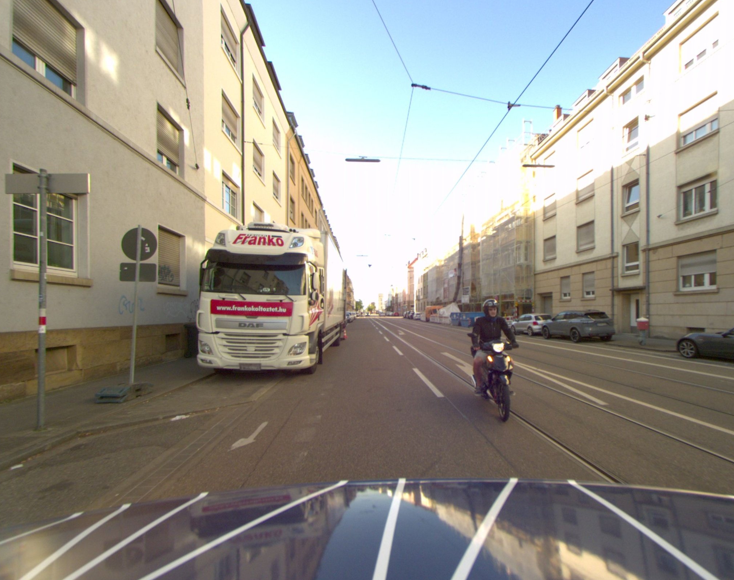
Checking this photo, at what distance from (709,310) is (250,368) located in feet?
57.4

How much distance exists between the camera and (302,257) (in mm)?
7679

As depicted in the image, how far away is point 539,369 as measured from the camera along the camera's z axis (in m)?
8.43

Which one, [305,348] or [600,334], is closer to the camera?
[305,348]

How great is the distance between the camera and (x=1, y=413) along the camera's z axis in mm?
5693

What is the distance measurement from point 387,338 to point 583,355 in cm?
1126

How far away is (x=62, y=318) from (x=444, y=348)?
1186 cm

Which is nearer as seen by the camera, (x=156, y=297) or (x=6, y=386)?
(x=6, y=386)

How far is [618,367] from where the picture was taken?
28.2 feet

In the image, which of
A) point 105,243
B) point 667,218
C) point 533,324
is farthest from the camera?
point 533,324

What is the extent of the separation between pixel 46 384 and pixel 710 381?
13.6m

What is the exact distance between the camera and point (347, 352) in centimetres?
1375

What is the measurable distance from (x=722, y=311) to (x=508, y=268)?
16305 millimetres

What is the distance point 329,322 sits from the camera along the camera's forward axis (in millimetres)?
10915

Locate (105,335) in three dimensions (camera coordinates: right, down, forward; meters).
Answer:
(-5.67, 1.04, 7.87)

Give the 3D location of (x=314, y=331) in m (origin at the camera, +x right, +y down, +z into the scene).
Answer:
(-1.24, 1.04, 8.17)

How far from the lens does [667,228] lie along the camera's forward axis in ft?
47.2

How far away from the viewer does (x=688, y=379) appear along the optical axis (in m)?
6.83

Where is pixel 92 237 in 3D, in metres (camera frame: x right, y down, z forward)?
(-5.68, -1.05, 7.71)

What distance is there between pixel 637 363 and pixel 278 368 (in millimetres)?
10643

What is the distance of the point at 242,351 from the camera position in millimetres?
7230

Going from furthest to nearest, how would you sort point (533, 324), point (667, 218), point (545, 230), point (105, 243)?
1. point (545, 230)
2. point (533, 324)
3. point (667, 218)
4. point (105, 243)

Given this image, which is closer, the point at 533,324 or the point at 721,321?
the point at 721,321
